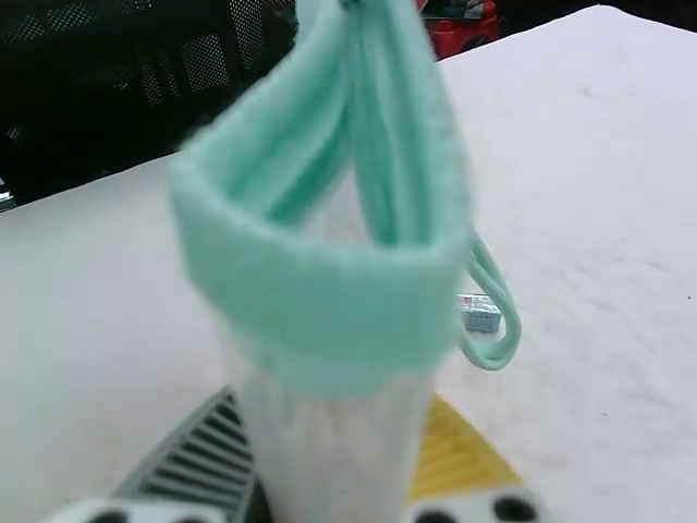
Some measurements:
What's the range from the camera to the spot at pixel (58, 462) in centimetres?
26.1

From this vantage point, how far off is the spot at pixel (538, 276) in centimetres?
32.3

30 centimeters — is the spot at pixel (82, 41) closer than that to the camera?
No.

